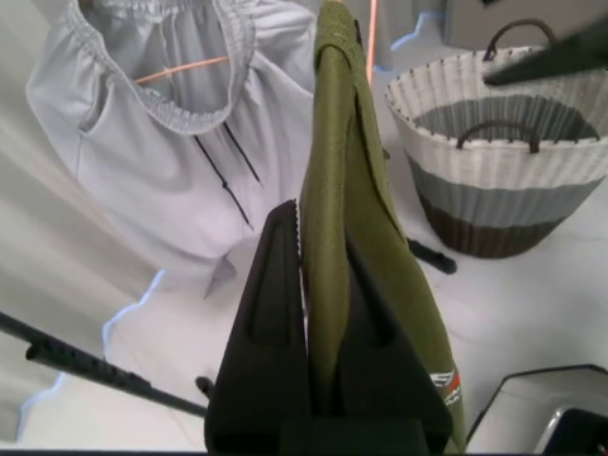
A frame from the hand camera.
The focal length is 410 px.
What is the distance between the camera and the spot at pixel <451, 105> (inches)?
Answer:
The camera is 46.9 inches from the spot at pixel <451, 105>.
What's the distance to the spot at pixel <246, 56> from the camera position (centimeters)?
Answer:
47.3 centimeters.
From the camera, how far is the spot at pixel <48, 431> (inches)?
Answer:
52.3 inches or so.
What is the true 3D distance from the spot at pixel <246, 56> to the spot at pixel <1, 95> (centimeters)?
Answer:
Roughly 77.4 centimeters.
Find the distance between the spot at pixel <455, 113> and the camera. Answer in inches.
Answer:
47.6 inches from the camera.
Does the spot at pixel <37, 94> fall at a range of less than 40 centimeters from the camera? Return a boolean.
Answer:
false
